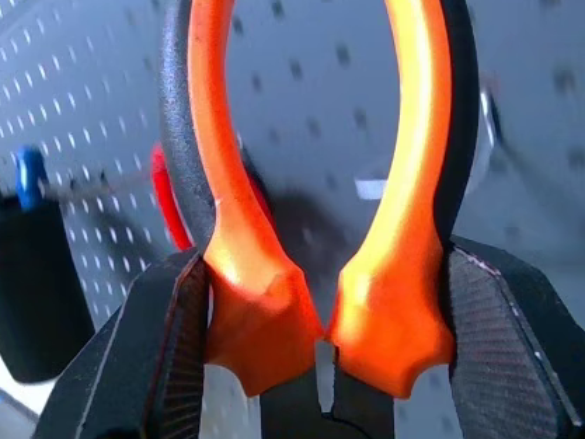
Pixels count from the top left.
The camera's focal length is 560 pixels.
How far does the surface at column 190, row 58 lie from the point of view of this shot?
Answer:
The camera is 9.3 centimeters from the surface at column 190, row 58.
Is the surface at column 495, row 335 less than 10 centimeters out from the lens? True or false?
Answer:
true
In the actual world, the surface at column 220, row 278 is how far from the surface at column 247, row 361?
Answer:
approx 1.4 centimeters
